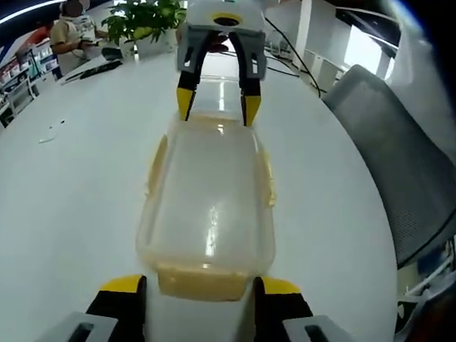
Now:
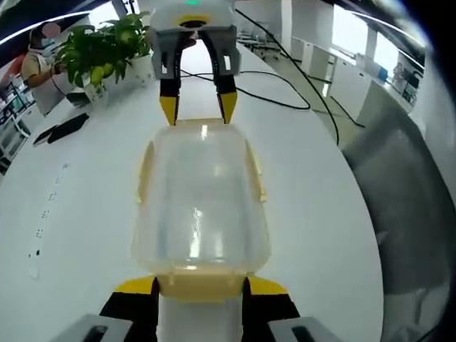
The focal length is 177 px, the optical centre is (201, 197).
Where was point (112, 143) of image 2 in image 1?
[146, 71]
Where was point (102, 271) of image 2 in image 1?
[128, 115]
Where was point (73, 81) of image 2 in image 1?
[113, 38]
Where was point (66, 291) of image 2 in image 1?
[82, 134]
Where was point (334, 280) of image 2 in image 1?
[318, 142]
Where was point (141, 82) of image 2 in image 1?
[169, 48]
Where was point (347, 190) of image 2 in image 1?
[322, 111]
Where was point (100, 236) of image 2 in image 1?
[131, 101]
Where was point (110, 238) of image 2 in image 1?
[140, 101]
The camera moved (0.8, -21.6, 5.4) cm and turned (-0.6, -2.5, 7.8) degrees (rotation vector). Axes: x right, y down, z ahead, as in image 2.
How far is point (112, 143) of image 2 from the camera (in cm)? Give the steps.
Match in image 1: (146, 71)
Lens distortion: too large to triangulate
Estimated depth ≈ 33.0 cm
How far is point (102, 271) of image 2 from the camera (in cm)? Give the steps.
Match in image 1: (128, 115)
Lens distortion: too large to triangulate
Estimated depth ≈ 19.3 cm
